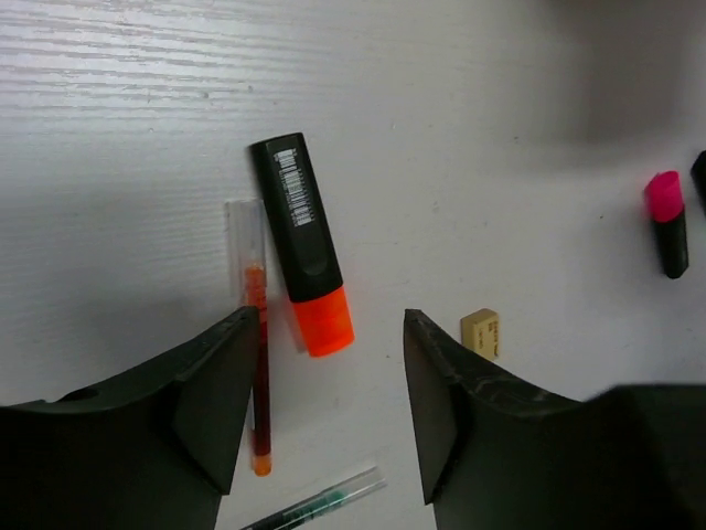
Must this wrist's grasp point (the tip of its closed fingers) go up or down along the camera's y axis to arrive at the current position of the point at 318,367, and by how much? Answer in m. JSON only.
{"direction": "down", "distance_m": 0.035}

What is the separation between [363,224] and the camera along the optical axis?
0.730ft

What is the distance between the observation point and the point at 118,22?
6.00 inches

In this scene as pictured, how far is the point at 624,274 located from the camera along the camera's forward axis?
1.173ft

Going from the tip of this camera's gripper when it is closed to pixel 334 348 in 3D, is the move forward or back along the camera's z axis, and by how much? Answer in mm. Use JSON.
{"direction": "forward", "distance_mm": 64}

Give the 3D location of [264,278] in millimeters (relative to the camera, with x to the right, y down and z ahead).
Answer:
(-37, 4, 200)

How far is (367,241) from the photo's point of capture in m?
0.23

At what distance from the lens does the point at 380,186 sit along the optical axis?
0.728 ft

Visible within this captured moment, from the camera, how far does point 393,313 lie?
0.25 meters

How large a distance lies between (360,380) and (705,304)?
419mm

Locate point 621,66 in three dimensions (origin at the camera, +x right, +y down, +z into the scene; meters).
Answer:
(0.187, -0.137, 0.290)

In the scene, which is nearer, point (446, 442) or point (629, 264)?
point (446, 442)

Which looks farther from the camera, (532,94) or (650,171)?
(650,171)

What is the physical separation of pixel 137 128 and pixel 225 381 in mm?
109

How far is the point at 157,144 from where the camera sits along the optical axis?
0.551 ft

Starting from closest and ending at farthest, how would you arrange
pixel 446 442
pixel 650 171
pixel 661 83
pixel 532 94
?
pixel 446 442
pixel 532 94
pixel 661 83
pixel 650 171

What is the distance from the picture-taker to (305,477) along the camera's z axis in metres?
0.25

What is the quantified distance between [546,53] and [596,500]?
0.28m

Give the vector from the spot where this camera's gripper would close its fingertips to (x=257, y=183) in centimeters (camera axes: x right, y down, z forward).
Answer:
(-3.3, -5.4, 4.1)

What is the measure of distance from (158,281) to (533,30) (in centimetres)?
24.2

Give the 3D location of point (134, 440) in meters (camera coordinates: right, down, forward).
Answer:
(-0.032, 0.026, 0.065)

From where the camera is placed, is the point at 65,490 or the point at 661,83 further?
the point at 661,83

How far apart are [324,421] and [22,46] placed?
210 mm

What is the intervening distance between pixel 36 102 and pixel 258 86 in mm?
80

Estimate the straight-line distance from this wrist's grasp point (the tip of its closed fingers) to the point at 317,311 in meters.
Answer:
0.06

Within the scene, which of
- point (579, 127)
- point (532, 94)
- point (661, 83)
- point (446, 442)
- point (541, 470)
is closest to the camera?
point (541, 470)

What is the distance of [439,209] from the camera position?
0.24 m
